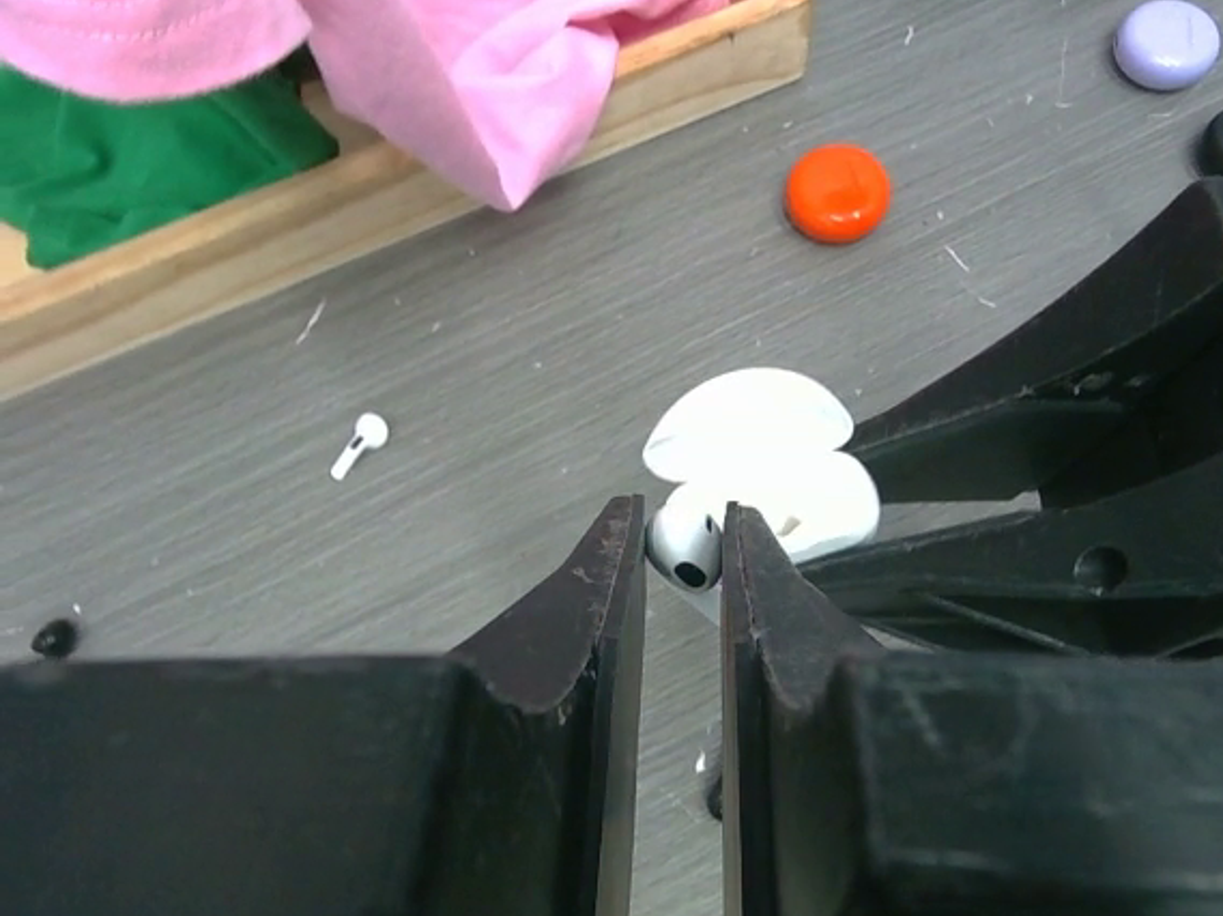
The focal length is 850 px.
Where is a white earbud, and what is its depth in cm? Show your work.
Pixel: (680, 536)
Opposite edges: (683, 504), (683, 588)
Size in pixels = 588 - 504 = 84 px
Actual size: about 1.5 cm
Depth = focal length * actual size / size in pixels = 850 * 1.5 / 84 = 15.2 cm
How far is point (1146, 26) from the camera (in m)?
0.423
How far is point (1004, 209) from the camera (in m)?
0.413
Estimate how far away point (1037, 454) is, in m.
0.196
